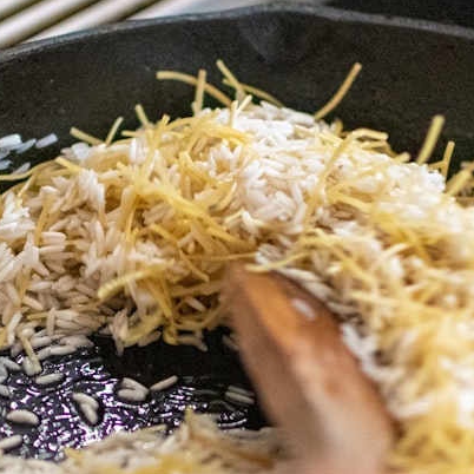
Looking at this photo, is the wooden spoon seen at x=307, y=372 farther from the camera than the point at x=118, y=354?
no

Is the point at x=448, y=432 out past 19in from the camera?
no

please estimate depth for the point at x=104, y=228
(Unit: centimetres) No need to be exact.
about 33cm

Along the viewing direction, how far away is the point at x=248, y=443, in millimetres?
about 307mm

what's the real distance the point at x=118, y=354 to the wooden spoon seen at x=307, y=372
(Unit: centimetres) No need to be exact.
about 7cm

